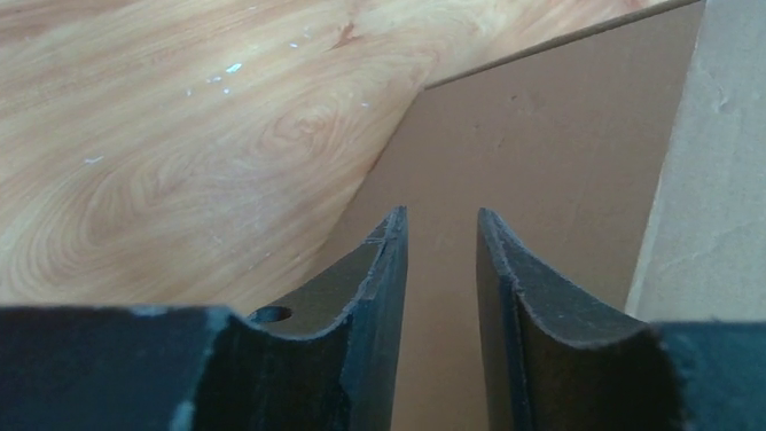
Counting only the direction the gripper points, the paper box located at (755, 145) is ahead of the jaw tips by 0.020 m.
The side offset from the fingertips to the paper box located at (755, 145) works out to 0.098 m right.
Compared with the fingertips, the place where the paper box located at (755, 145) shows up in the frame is higher.
